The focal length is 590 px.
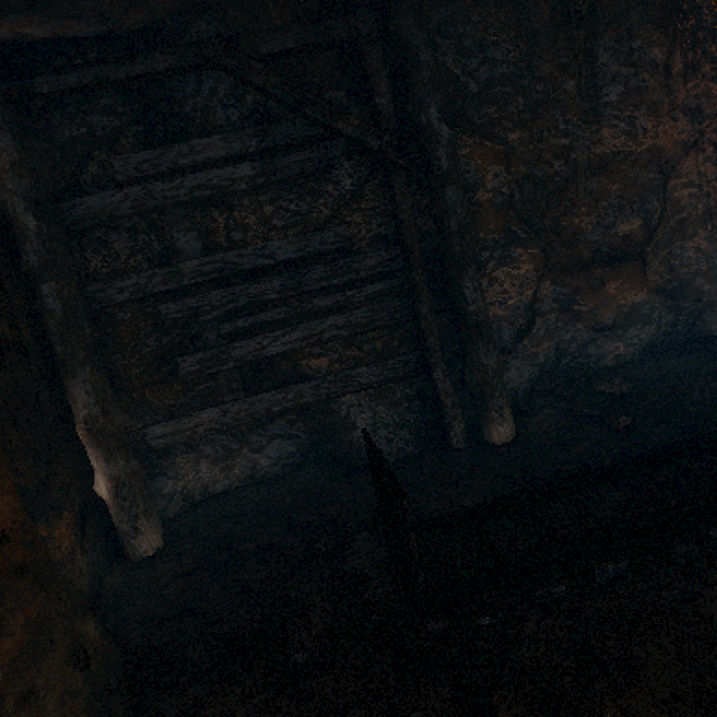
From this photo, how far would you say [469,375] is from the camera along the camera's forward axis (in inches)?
223

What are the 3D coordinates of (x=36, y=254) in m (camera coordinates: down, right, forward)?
(-0.83, -2.54, 4.75)

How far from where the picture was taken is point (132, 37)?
17.5 feet

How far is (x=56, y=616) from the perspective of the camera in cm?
328

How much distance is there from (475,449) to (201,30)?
4.69m

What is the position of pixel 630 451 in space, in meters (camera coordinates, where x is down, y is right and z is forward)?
(0.78, 2.34, 5.04)

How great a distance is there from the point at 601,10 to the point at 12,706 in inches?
275

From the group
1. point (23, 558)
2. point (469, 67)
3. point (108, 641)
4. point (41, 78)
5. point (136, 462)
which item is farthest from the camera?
point (469, 67)

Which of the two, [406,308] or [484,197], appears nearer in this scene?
[406,308]

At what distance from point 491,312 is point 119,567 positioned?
14.4ft

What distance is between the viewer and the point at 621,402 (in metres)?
6.03

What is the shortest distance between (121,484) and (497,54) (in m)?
5.31

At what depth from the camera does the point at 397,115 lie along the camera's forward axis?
17.3 feet

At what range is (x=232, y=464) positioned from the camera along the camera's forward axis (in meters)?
6.33

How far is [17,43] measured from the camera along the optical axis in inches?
204

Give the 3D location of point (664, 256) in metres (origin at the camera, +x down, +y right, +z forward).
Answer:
(-1.21, 3.62, 6.80)

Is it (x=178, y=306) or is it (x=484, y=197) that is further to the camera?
(x=484, y=197)

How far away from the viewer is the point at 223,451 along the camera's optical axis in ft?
20.6

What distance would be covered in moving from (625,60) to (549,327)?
2879mm

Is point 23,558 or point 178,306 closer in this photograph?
point 23,558

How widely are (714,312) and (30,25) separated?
303 inches

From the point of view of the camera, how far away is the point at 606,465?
427 cm

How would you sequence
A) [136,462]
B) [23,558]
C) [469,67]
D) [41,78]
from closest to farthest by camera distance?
[23,558] < [41,78] < [136,462] < [469,67]
